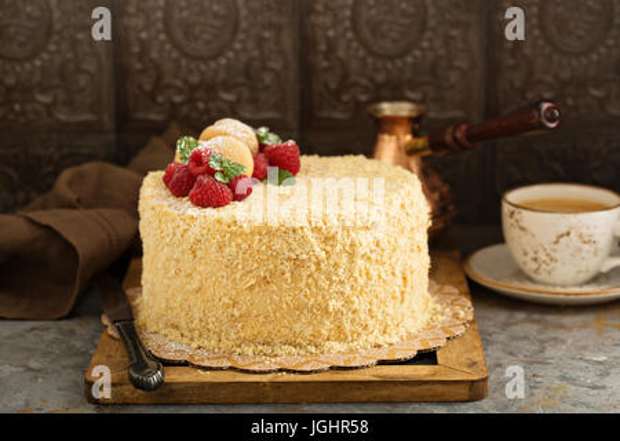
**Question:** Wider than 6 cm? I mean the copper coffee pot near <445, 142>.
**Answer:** Yes

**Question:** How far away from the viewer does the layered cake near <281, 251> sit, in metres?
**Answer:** 0.824

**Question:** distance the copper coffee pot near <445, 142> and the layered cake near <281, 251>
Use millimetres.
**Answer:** 216

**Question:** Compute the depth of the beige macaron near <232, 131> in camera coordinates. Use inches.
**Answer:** 36.1

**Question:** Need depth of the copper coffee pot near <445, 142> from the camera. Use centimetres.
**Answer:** 98.2

